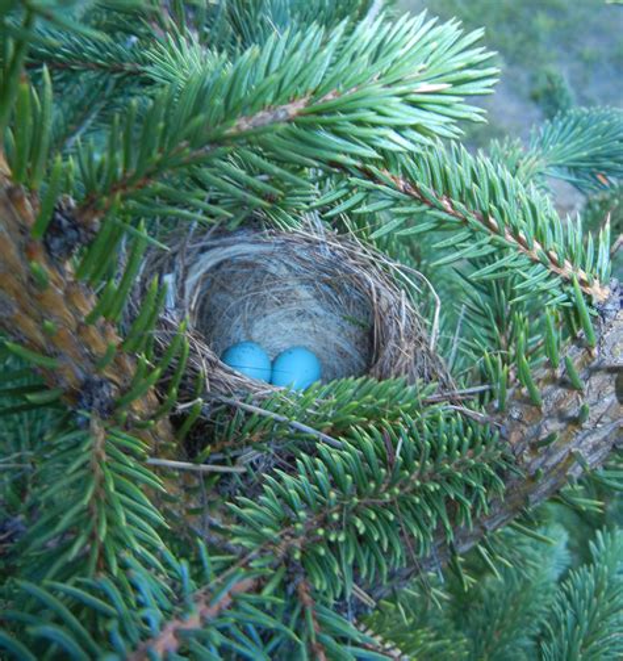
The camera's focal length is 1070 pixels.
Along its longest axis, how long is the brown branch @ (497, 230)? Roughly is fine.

88 mm

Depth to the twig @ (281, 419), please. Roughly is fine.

354 mm

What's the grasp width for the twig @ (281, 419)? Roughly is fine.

2 mm

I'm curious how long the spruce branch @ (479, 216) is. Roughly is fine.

88 mm

